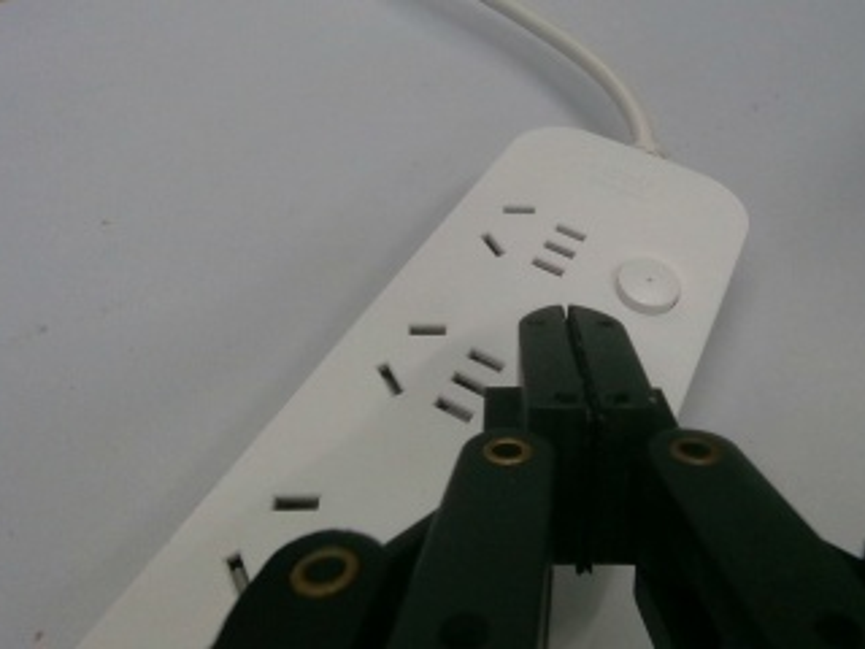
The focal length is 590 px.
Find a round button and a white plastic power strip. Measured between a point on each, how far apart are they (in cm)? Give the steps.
Round button: at (647, 277), depth ≈ 13.2 cm
White plastic power strip: at (587, 225), depth ≈ 14.2 cm
Gap across the image ≈ 1.8 cm
Depth gap = 14.2 - 13.2 = 1.0 cm
Total distance = √(gap across the image² + depth gap²) = √(1.8² + 1.0²) = 2.1 cm
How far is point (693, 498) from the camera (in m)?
0.061
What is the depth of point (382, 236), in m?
0.177
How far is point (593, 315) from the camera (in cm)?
9.9
